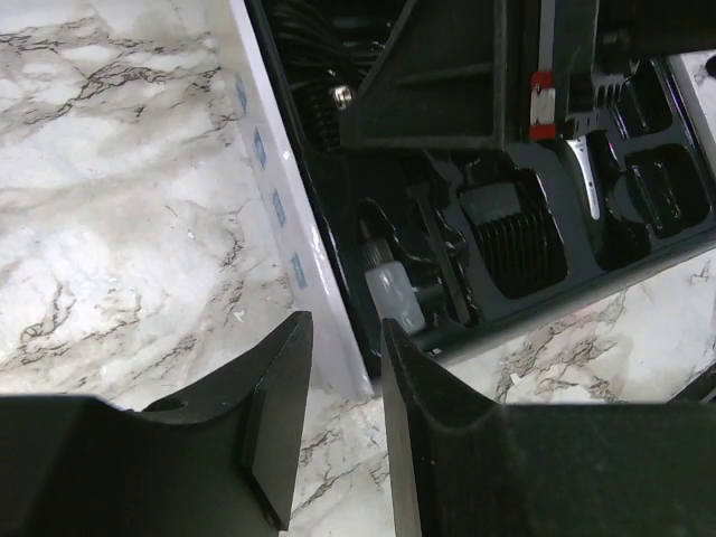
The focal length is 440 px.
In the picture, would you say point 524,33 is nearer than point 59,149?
Yes

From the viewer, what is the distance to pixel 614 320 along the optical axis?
29.7 cm

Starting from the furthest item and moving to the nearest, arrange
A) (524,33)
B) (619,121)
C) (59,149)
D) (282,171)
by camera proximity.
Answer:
(619,121)
(59,149)
(282,171)
(524,33)

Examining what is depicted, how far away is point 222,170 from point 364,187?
8.1cm

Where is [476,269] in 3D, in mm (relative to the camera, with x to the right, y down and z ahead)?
(53, -2, 202)

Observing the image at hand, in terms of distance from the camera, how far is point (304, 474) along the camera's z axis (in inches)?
8.37

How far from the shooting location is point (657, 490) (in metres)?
0.029

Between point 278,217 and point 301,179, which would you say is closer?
point 301,179

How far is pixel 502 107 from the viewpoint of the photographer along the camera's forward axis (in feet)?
0.434

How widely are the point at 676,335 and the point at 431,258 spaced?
236mm

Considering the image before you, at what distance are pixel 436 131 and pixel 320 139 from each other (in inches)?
2.27

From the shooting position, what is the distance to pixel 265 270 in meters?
0.223

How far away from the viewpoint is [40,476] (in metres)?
0.030

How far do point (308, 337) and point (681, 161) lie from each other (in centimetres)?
26.5

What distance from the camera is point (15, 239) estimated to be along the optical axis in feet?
0.620

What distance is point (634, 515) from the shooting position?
2.8 centimetres

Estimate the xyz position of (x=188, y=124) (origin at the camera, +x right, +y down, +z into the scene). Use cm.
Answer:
(-8.8, -7.6, 22.3)

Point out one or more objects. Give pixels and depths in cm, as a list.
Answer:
- white case (272, 201): 20.7 cm
